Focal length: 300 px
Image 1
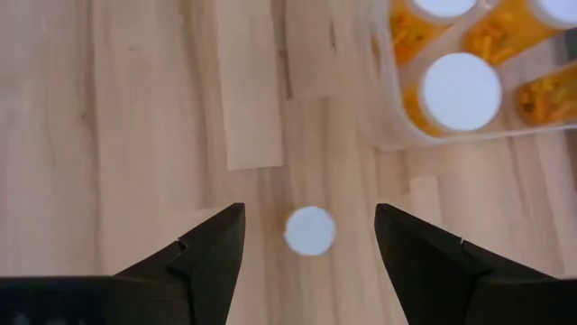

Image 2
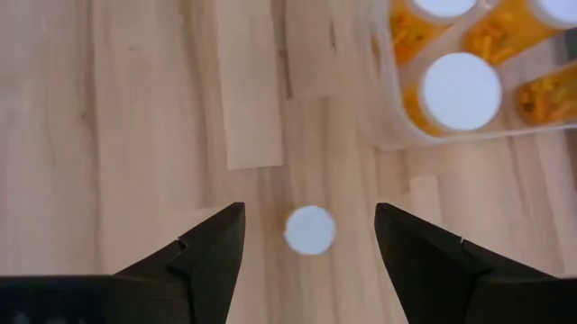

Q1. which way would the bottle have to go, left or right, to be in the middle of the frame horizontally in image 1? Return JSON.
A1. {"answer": "left"}

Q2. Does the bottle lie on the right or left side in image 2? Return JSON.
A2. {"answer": "right"}

